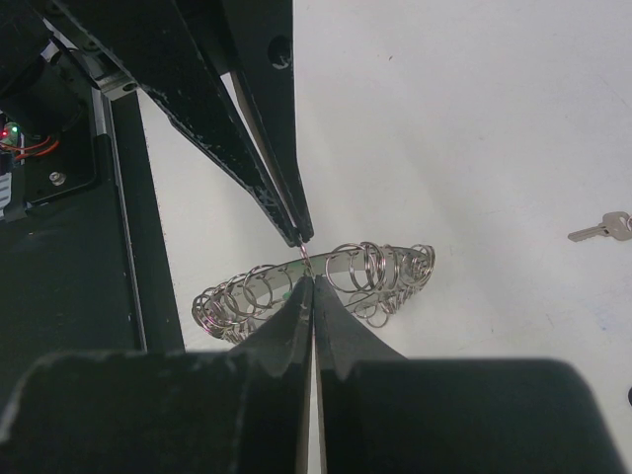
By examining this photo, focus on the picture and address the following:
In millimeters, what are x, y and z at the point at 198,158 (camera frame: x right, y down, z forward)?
(-116, -82, 377)

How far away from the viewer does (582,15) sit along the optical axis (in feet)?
1.344

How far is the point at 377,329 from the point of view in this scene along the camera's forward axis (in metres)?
0.293

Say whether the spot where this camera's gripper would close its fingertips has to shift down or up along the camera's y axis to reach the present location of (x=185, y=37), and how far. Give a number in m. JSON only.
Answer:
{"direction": "up", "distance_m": 0.068}

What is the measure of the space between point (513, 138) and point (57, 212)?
1.408 ft

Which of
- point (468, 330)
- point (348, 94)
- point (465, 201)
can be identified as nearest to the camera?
point (468, 330)

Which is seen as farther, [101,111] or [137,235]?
[101,111]

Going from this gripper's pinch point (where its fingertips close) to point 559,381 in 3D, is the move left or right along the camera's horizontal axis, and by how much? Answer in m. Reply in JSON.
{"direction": "right", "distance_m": 0.022}

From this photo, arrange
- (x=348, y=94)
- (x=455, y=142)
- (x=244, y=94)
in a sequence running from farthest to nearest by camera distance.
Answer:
1. (x=348, y=94)
2. (x=455, y=142)
3. (x=244, y=94)

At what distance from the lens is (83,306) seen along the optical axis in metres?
0.319

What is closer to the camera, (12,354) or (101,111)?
(12,354)

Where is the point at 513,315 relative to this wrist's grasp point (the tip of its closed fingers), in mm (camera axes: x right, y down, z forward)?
(148, 38, 138)

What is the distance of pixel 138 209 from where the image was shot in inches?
14.27

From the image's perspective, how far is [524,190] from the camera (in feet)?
1.081

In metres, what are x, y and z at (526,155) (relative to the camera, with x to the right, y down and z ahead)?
(0.188, -0.078, 0.343)

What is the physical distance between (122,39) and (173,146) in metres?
0.320

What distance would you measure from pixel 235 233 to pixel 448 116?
0.231m

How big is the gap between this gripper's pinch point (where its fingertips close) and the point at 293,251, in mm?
177

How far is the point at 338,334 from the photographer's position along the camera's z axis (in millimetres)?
91

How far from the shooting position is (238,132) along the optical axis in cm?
12.1

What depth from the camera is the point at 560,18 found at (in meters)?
0.410

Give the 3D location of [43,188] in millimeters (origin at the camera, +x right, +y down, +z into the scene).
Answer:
(-262, -52, 365)

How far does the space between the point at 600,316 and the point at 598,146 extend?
0.158 metres

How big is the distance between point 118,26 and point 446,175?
304 millimetres

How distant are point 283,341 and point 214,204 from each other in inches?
11.24

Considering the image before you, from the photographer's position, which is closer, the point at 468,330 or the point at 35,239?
the point at 468,330

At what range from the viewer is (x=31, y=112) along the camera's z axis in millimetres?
360
